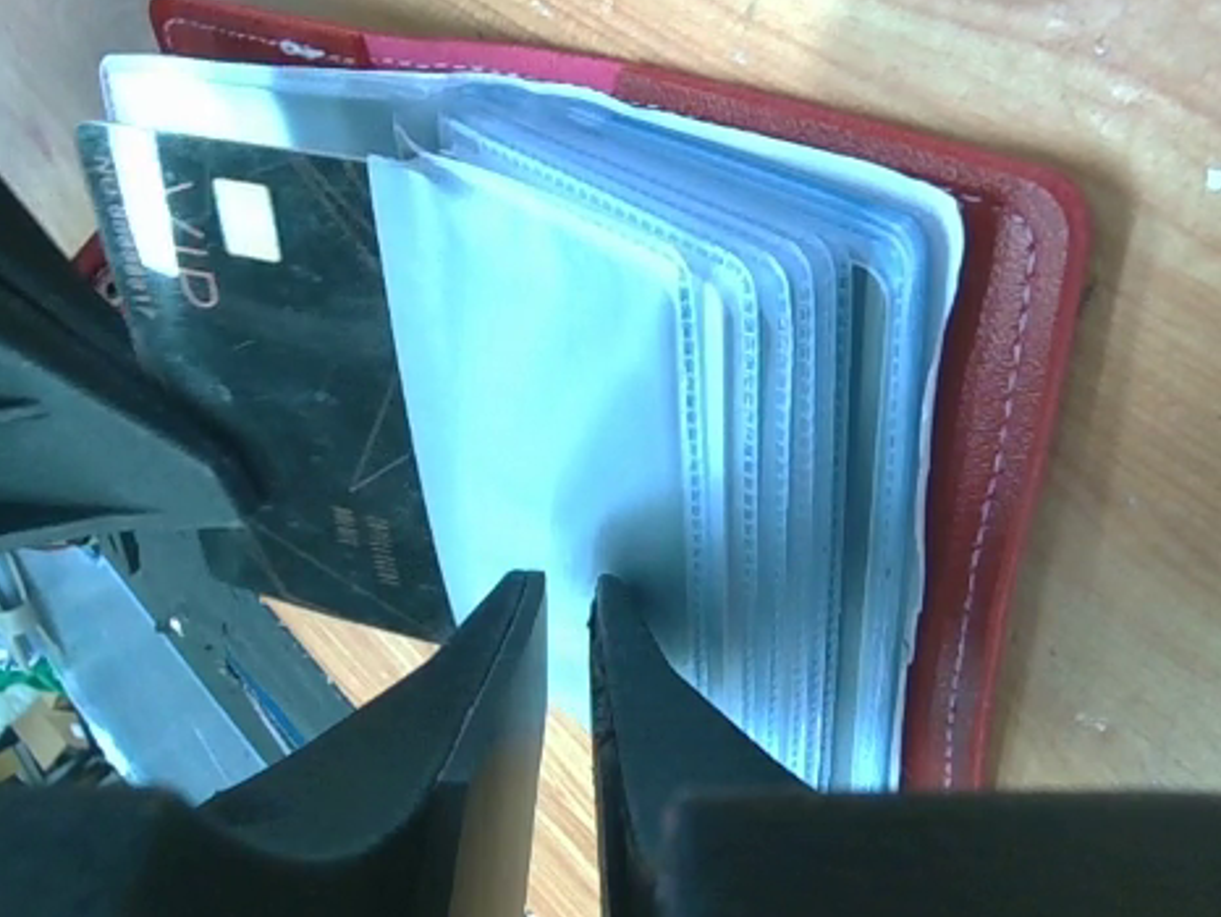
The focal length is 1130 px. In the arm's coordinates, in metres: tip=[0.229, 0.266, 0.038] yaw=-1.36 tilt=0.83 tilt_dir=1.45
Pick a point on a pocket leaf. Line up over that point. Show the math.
Pocket leaf: at (530, 407)
Where the gripper would land: (575, 589)
Offset right in the picture ≈ -0.009 m
Offset up in the picture ≈ 0.025 m
Picture right, in the arm's axes = (cos(yaw), sin(yaw)) = (cos(-1.36), sin(-1.36)) = (0.209, -0.978)
Picture up, in the arm's axes = (-sin(yaw), cos(yaw)) = (0.978, 0.209)
Move = offset right * picture right + offset up * picture up = -0.009 * (0.209, -0.978) + 0.025 * (0.978, 0.209) = (0.023, 0.014) m
Goal = tip + move = (0.229, 0.266) + (0.023, 0.014) = (0.252, 0.280) m
Length of the move = sqrt(0.023^2 + 0.014^2) = 0.027 m
Lined up already (within 0.02 m)? 0.027 >= 0.02, so no
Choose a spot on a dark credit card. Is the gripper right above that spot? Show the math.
Dark credit card: at (279, 389)
Where the gripper would land: (575, 589)
Offset right in the picture ≈ -0.053 m
Offset up in the picture ≈ 0.012 m
Picture right, in the arm's axes = (cos(yaw), sin(yaw)) = (cos(-1.36), sin(-1.36)) = (0.209, -0.978)
Picture up, in the arm's axes = (-sin(yaw), cos(yaw)) = (0.978, 0.209)
Move = offset right * picture right + offset up * picture up = -0.053 * (0.209, -0.978) + 0.012 * (0.978, 0.209) = (0.001, 0.054) m
Goal = tip + move = (0.229, 0.266) + (0.001, 0.054) = (0.230, 0.320) m
Length of the move = sqrt(0.001^2 + 0.054^2) = 0.054 m
Lined up (within 0.02 m)? 0.054 >= 0.02, so no
